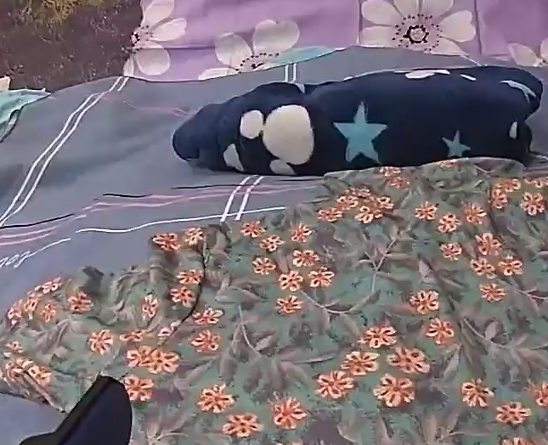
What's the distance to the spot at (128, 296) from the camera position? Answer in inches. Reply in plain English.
The spot at (128, 296) appears at a camera distance of 13.8 in.

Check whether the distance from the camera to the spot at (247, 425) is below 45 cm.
Yep.

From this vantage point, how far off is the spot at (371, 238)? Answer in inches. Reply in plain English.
The distance between the lens and the spot at (371, 238) is 14.5 in.

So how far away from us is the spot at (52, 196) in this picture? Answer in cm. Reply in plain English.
Seen from the camera, the spot at (52, 196) lies at a depth of 59.6 cm.

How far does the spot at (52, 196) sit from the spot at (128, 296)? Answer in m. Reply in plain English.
The direct distance between the spot at (128, 296) and the spot at (52, 196) works out to 0.310 m.

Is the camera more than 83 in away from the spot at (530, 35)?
Nope.

